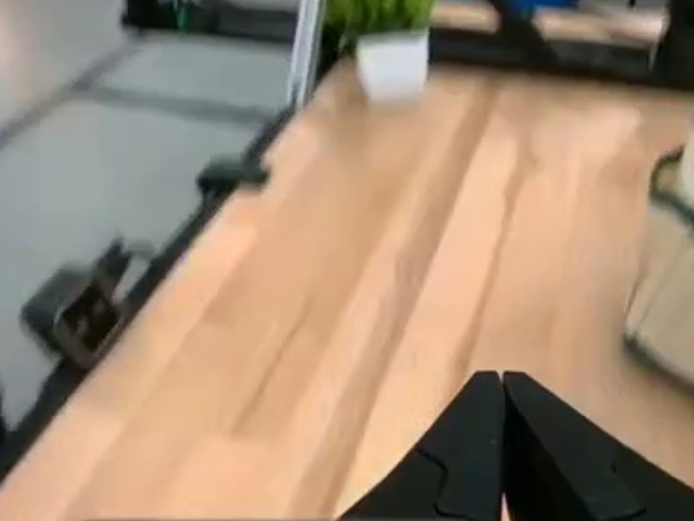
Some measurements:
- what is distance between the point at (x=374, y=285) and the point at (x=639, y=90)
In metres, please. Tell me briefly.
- A string stretched from the point at (x=374, y=285) to the point at (x=639, y=90) would measure 0.369 metres.
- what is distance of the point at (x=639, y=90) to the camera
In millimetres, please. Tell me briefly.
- From where the picture was taken, the point at (x=639, y=90) is about 597 millimetres away.
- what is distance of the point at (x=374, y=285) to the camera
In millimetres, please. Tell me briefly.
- Measured from the camera, the point at (x=374, y=285) is 446 millimetres away.
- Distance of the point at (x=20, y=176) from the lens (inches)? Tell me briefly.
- Measured from the camera, the point at (x=20, y=176) is 85.0 inches away.
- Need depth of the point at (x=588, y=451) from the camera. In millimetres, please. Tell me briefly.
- The range from the camera to the point at (x=588, y=451) is 69 millimetres.
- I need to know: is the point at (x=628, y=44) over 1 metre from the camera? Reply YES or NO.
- NO
